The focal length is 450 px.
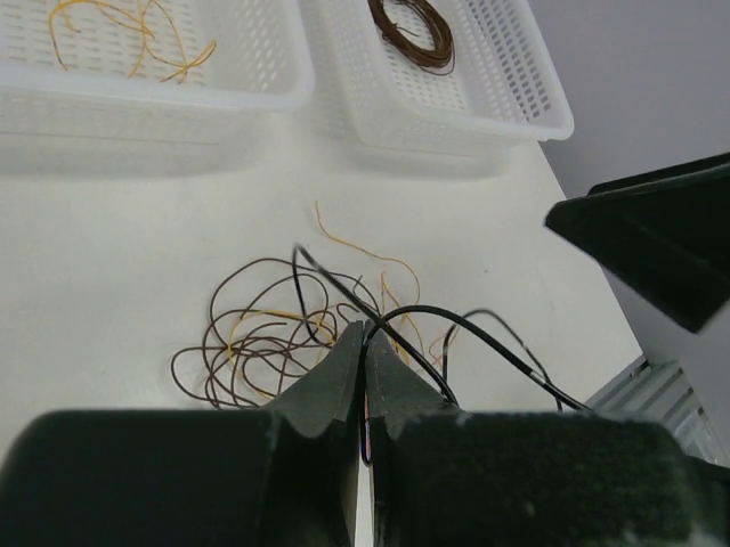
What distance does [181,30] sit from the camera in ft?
1.286

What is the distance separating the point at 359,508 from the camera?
1.123ft

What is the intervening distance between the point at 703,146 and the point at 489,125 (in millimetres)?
335

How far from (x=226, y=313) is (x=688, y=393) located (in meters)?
0.638

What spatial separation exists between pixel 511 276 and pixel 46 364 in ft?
1.455

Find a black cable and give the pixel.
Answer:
[427,309]

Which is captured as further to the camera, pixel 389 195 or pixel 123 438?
pixel 389 195

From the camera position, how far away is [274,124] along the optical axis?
1.370ft

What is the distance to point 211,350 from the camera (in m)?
0.325

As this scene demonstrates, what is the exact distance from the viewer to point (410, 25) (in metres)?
0.571

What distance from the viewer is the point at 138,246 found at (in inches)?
12.67

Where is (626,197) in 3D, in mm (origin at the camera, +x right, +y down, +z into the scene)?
(108, -35, 186)

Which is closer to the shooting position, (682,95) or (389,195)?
(389,195)

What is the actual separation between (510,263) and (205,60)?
380 mm

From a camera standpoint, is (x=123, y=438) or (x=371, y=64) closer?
(x=123, y=438)

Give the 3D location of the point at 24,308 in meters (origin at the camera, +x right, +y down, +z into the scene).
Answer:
(-0.214, 0.017, 0.276)

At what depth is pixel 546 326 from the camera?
1.711ft

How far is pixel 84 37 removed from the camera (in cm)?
34.5
